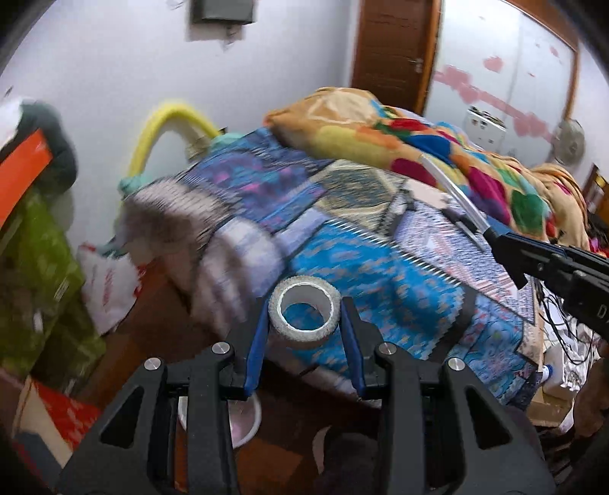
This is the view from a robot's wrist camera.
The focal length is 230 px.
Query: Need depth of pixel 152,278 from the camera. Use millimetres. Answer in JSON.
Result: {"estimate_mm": 796}
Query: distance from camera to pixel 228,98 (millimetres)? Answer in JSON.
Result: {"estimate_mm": 1120}
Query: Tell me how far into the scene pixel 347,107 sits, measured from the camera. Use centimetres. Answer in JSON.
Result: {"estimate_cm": 68.2}
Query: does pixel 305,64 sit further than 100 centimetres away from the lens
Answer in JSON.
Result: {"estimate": true}
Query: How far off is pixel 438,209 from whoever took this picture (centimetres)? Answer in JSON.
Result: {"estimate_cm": 43.1}
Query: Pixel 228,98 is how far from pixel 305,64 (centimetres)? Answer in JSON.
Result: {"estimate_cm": 94.8}
